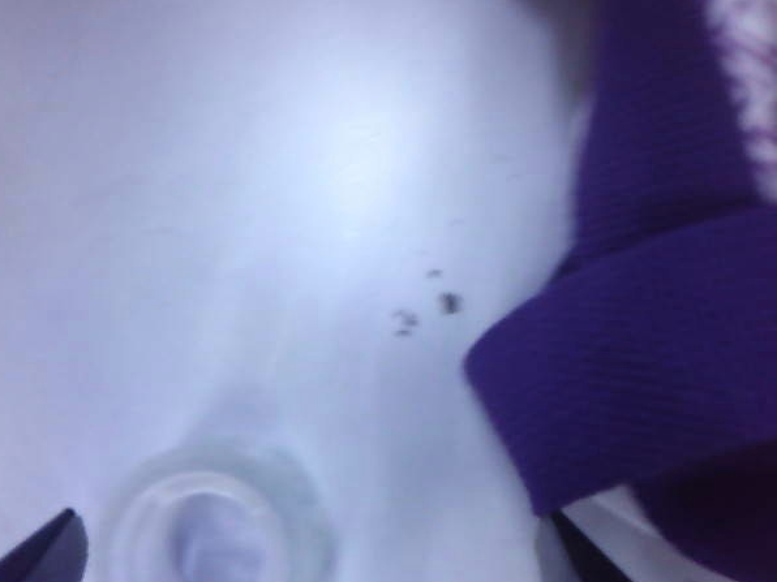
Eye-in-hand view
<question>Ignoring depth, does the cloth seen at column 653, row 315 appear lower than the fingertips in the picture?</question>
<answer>No.</answer>
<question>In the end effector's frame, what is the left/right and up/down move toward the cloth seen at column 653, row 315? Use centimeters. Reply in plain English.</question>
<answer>It's 5.0 centimetres to the right and 3.4 centimetres up in the gripper's frame.</answer>
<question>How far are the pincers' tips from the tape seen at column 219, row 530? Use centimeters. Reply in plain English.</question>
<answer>5.4 centimetres in a straight line.</answer>
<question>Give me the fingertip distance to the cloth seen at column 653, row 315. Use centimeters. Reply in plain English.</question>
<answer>Roughly 6.1 centimetres.</answer>
